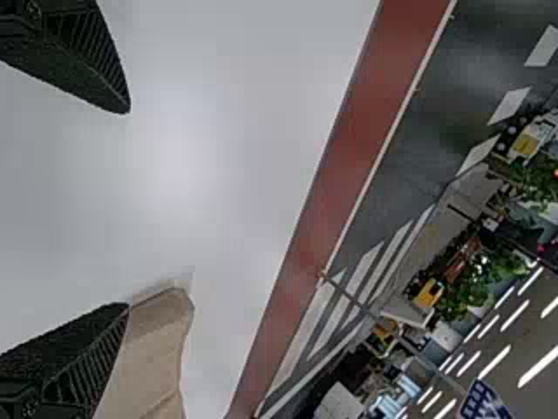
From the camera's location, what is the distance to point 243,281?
533 millimetres

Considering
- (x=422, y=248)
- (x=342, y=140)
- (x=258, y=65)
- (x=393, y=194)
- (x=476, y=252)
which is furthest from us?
(x=476, y=252)

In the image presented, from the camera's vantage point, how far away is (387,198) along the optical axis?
13.066 ft

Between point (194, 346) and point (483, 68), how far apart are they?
4412 millimetres

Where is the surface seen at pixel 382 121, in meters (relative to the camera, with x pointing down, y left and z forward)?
(-0.629, -0.740, 2.689)

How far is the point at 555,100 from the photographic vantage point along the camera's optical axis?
10995mm

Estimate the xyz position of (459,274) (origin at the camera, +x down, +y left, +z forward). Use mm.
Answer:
(1862, -5134, 10702)

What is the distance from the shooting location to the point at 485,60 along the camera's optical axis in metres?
3.770

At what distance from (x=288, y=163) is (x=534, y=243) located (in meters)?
6.596

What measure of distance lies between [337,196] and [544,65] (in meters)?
6.289

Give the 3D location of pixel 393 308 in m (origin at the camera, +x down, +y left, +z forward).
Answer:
(1.914, -2.216, 7.321)

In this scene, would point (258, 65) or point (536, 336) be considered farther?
point (536, 336)

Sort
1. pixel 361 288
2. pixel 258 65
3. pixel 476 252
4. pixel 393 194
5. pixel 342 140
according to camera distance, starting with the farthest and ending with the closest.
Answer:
pixel 476 252 > pixel 361 288 > pixel 393 194 > pixel 342 140 > pixel 258 65

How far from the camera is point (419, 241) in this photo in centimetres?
721.6

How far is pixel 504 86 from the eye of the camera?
17.179ft

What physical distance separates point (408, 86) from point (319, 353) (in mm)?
4798

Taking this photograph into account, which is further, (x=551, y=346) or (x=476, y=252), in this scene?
(x=476, y=252)

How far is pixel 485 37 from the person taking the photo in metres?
3.359

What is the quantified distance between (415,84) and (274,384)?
4148 millimetres

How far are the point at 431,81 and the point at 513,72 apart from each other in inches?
120.04

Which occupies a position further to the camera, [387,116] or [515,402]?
[515,402]

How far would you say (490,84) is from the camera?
455.9 cm

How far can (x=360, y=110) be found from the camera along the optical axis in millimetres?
2330
